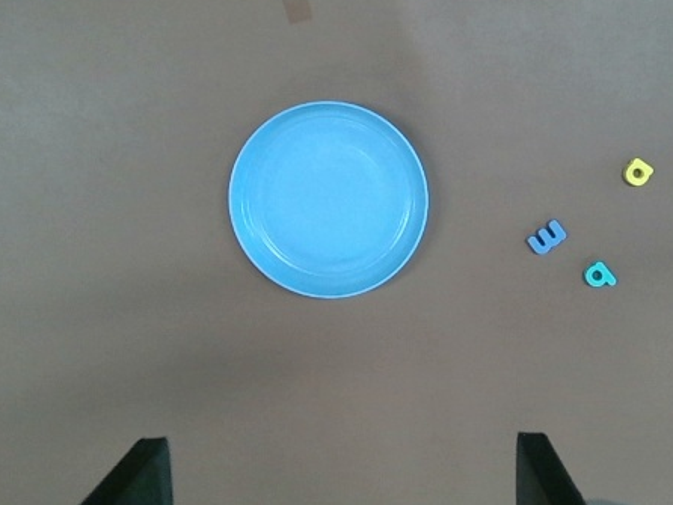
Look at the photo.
Question: Estimate the distance from the camera to pixel (x=88, y=333).
Answer: roughly 65.4 centimeters

Question: Estimate the distance from the camera to pixel (x=420, y=165).
Answer: roughly 56.7 centimeters

Question: Estimate the distance from the camera to pixel (x=3, y=270).
Answer: roughly 64.4 centimeters

Question: Estimate the distance from the camera to pixel (x=614, y=207).
Answer: roughly 58.8 centimeters

